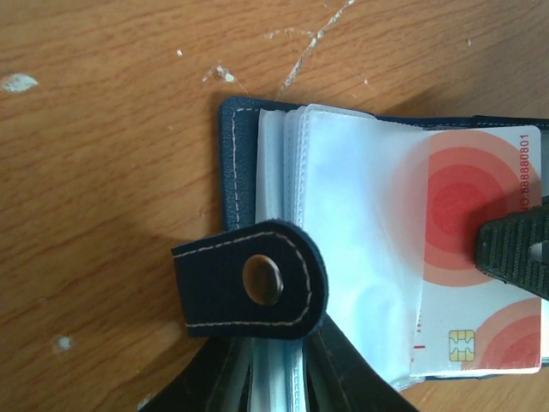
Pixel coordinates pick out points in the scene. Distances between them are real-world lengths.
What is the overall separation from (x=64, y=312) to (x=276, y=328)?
5.2 centimetres

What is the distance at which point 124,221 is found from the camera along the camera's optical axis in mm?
84

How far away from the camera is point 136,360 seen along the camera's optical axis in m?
0.086

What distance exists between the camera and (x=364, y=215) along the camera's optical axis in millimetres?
104

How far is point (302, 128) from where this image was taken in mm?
91

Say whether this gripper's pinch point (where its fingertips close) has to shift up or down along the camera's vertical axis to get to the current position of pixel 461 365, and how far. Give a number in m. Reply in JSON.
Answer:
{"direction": "down", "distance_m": 0.020}

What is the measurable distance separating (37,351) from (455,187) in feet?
0.423

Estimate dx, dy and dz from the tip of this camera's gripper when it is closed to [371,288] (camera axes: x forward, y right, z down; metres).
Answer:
(0.013, 0.031, -0.009)

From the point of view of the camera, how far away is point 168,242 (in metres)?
0.090

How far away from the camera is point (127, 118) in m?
0.084

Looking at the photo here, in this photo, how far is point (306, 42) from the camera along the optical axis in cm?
10.9

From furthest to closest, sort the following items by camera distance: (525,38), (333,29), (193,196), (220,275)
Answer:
(525,38) > (333,29) > (193,196) > (220,275)

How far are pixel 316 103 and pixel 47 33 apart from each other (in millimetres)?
75

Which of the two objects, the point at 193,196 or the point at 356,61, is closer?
the point at 193,196

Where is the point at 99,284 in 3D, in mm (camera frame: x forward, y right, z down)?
(82, -42, 19)

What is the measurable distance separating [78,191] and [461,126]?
0.432 feet

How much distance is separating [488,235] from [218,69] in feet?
0.330

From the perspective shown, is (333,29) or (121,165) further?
(333,29)

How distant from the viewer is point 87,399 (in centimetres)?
8.1

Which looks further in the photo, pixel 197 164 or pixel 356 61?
pixel 356 61

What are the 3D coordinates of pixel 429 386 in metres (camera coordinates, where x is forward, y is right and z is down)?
(0.143, 0.068, 0.077)

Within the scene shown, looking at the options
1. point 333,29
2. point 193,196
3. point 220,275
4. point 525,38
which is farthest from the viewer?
point 525,38

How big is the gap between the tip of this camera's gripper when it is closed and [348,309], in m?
0.024

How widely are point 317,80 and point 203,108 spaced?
0.136 ft

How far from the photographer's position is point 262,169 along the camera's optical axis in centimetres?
9.4

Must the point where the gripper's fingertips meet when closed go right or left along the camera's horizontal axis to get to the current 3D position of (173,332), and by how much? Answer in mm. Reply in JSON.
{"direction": "left", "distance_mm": 28}

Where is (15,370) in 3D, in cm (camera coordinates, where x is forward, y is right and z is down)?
(7.4, -5.7, 3.7)
